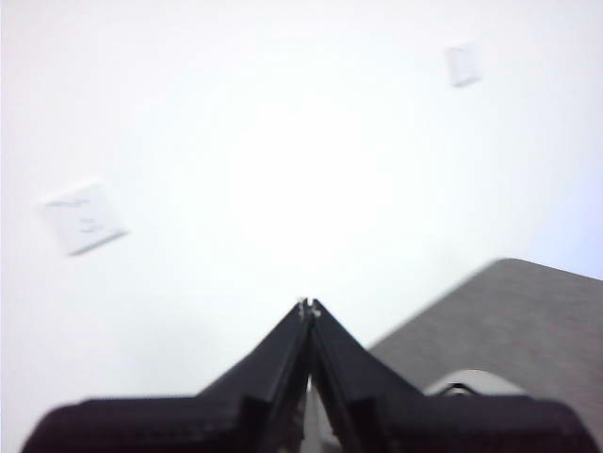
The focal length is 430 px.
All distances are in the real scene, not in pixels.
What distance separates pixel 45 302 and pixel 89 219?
141 mm

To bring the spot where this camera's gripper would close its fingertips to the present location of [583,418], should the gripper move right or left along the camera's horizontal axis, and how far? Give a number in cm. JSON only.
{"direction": "right", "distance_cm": 43.2}

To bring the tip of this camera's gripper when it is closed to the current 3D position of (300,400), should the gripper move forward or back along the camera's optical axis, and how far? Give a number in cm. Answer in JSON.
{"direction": "back", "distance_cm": 2.0}

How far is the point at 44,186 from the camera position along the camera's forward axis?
0.626 m

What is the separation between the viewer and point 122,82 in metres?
0.650

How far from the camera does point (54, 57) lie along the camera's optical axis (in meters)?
0.602

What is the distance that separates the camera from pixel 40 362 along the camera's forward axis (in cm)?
66.4

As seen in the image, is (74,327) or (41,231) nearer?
(41,231)

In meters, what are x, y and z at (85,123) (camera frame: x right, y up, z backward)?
(-0.330, 0.153, -0.636)

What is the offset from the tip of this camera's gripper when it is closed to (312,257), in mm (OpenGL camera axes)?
(8, -35, -742)

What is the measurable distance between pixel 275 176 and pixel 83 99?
331 millimetres

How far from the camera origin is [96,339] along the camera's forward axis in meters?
0.700

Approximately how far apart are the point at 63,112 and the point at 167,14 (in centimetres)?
21.5

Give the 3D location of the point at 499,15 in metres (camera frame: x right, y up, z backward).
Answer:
(0.444, 0.491, -0.999)

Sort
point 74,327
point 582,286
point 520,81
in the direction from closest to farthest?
point 74,327
point 582,286
point 520,81

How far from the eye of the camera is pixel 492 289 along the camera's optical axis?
105.7 centimetres

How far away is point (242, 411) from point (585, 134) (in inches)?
58.49

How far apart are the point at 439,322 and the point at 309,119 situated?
21.66 inches

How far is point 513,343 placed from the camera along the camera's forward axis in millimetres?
866

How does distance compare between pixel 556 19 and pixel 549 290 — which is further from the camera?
pixel 556 19

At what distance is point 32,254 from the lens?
63.4cm

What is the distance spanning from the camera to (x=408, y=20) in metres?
0.878

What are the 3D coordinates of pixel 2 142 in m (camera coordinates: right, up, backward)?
(-0.422, 0.117, -0.591)

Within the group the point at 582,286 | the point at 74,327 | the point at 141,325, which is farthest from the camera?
the point at 582,286

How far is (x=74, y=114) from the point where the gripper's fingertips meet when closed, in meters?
0.630

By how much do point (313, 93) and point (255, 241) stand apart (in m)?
0.298
